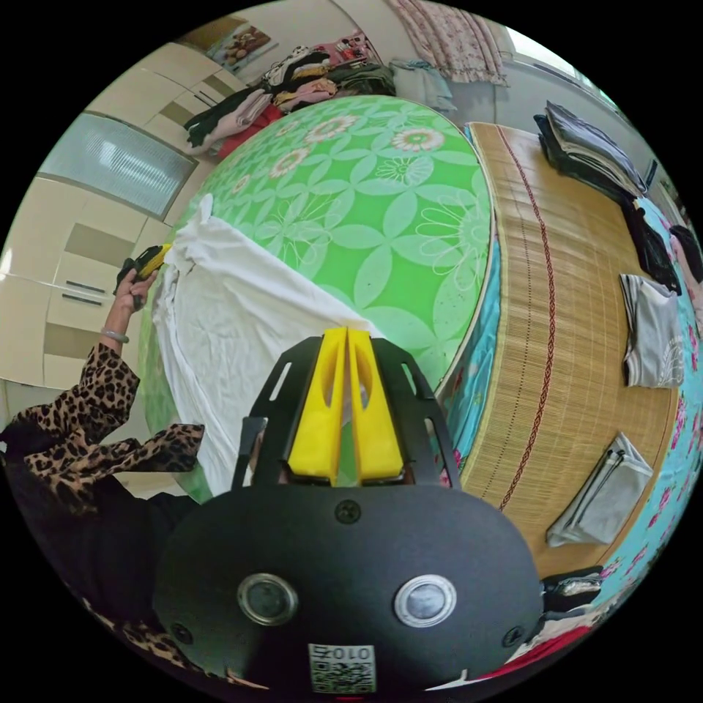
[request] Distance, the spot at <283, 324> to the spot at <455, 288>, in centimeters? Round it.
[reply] Around 19cm, point to point.
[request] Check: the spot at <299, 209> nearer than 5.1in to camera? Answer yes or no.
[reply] No.
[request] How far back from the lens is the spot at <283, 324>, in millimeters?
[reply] It's about 227mm away.
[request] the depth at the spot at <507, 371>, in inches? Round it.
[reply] 16in.
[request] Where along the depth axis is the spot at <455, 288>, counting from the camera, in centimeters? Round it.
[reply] 16cm or so.
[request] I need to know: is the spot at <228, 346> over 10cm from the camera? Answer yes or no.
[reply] Yes.
